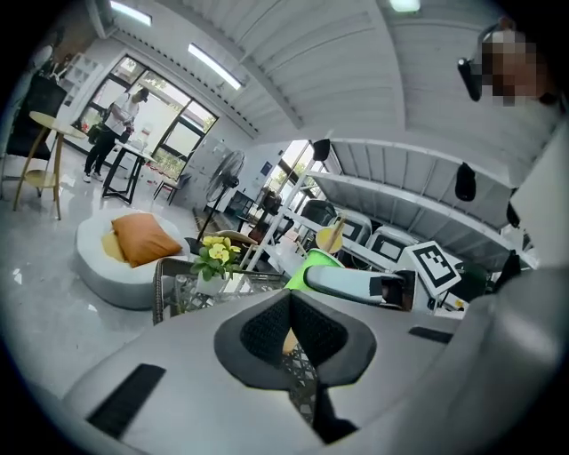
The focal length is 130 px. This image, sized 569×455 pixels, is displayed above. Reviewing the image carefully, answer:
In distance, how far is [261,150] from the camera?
155.41 inches

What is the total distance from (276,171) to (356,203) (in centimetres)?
408.5

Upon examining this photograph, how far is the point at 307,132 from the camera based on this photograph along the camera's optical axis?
238.7 cm

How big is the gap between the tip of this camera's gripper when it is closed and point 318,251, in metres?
0.060

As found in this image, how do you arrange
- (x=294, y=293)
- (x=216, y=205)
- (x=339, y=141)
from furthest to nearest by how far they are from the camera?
(x=216, y=205)
(x=339, y=141)
(x=294, y=293)

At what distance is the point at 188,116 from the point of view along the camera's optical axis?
2.426 m

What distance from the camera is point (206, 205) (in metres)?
3.148

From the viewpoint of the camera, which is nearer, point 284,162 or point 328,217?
point 328,217

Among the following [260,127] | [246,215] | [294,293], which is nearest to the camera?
[294,293]

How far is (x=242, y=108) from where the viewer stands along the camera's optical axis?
2707 mm

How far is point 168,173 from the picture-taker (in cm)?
267.6

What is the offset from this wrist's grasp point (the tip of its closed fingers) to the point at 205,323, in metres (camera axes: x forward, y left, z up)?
(-0.053, 0.052, 0.000)

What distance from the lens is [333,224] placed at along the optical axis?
1056 millimetres

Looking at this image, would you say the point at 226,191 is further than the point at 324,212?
Yes

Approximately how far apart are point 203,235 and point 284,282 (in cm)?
180.0

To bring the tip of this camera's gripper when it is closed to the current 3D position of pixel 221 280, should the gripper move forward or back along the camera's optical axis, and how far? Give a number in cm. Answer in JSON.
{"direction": "forward", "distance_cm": 19.6}

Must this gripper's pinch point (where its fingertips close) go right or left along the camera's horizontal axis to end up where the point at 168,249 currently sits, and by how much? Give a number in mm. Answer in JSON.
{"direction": "left", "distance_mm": 846}

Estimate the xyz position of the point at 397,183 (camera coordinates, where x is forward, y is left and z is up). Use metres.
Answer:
(1.130, -1.142, 0.438)

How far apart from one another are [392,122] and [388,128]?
10.6 centimetres

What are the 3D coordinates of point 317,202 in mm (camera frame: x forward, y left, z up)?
(1207, -277, 216)

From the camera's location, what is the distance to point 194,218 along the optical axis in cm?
253.6

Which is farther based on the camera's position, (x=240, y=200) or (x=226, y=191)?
(x=240, y=200)

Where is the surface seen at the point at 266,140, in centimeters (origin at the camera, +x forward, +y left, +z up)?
(331.0, 58.9, 233.5)

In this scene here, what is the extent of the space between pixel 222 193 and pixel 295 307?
182.3 centimetres

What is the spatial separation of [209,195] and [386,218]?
1.987 metres

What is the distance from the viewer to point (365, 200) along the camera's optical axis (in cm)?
105.7

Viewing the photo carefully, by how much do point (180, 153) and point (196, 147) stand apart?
43.7 cm
